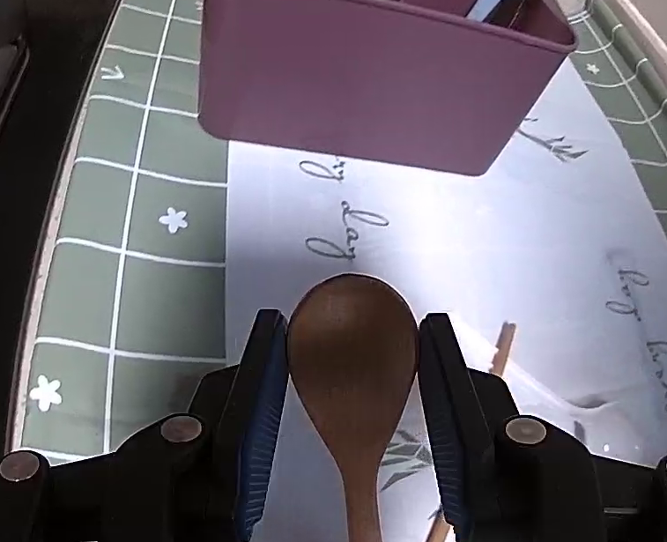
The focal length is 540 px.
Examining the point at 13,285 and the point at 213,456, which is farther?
the point at 13,285

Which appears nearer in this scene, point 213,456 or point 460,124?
point 213,456

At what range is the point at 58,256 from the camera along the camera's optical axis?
22.6cm

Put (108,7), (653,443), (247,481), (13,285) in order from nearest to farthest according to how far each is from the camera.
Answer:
1. (247,481)
2. (13,285)
3. (653,443)
4. (108,7)

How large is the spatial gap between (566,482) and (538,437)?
0.011 meters

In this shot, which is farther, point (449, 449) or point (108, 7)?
point (108, 7)

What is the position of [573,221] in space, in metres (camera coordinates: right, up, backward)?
(0.153, 0.028, -0.323)

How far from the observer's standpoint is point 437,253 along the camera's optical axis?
285mm

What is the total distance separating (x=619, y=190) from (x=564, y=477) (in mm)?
344

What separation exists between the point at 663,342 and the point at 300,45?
269mm

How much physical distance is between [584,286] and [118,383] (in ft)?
0.831

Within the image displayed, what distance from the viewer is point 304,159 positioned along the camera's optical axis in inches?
11.73

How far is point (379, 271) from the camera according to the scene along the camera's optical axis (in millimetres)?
272

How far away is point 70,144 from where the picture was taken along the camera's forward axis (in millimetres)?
263

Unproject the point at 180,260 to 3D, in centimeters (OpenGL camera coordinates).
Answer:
(-7.1, 0.4, -24.7)

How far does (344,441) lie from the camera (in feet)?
0.385

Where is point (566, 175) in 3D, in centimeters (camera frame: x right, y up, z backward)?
(16.0, 6.2, -34.5)

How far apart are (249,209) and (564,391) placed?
18.6 centimetres

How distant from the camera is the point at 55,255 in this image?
8.86 inches

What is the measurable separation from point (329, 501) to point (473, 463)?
0.147 m

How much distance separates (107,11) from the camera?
321 millimetres

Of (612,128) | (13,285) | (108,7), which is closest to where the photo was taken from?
(13,285)

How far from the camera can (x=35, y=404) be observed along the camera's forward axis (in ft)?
0.628
